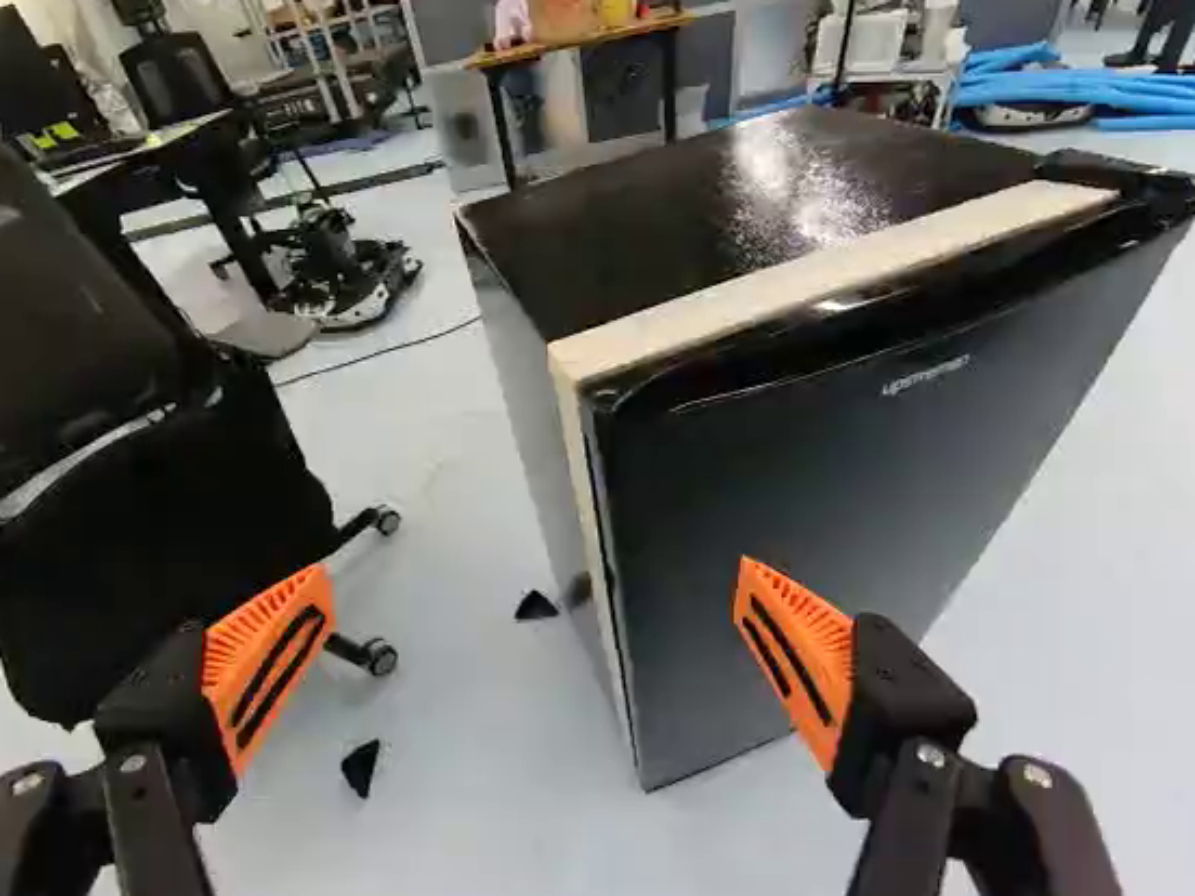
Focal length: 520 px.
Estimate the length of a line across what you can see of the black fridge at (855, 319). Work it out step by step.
Actual size ~ 63.3 cm
Edges: (795, 110), (941, 611)
Size in the image = sqrt((941 - 795)**2 + (611 - 110)**2) = 522 px
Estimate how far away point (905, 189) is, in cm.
39.7
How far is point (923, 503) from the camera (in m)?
0.47
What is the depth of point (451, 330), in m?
2.02
